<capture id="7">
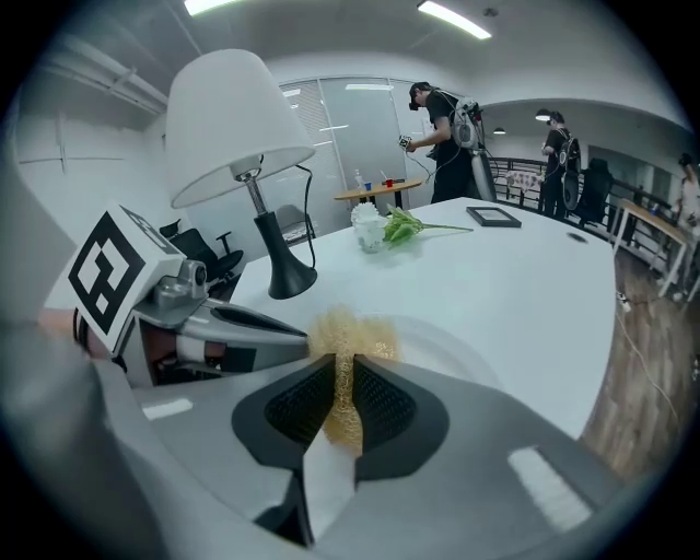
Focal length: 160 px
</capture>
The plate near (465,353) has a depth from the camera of 12.5 cm.
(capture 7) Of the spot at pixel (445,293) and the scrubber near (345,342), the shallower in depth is the scrubber near (345,342).
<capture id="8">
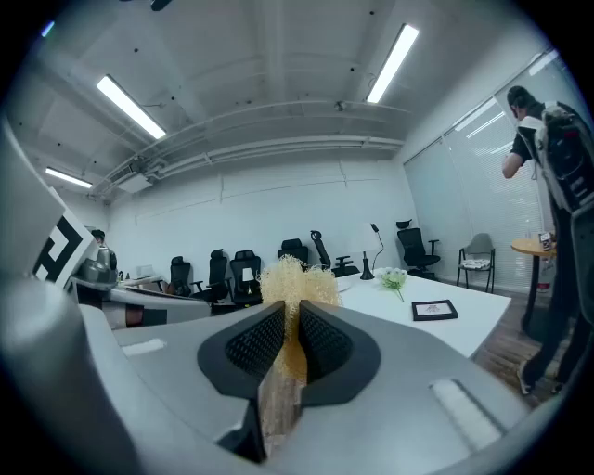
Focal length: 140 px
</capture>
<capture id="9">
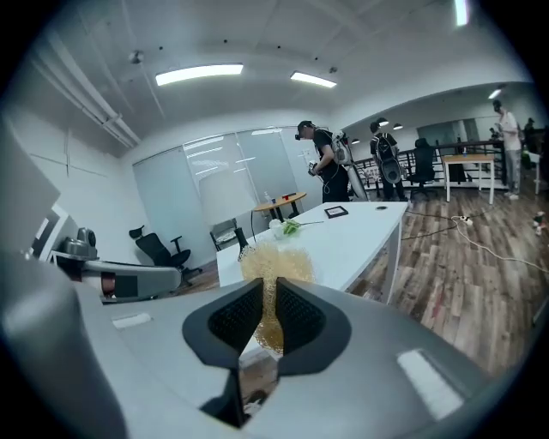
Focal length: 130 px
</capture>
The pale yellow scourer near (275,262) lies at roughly 11.8 cm from the camera.
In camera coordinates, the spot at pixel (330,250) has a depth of 38.1 cm.
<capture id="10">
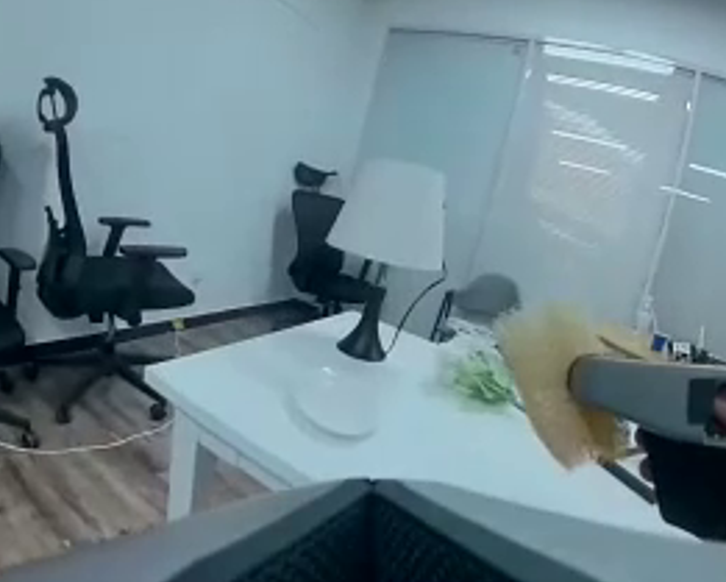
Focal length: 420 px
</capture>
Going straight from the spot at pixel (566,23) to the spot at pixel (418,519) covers 295.9 cm.
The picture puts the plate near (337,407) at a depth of 55.7 cm.
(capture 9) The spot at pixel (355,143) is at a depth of 281.9 cm.
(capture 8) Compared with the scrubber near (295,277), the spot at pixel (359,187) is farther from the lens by 231.7 cm.
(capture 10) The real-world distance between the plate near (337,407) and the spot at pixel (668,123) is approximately 257.5 cm.
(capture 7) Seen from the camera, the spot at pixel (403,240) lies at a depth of 32.2 cm.
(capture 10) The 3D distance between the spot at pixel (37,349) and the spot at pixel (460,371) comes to 185.9 cm.
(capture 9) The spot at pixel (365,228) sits 41.5 cm from the camera.
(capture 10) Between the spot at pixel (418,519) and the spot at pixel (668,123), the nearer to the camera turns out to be the spot at pixel (418,519).
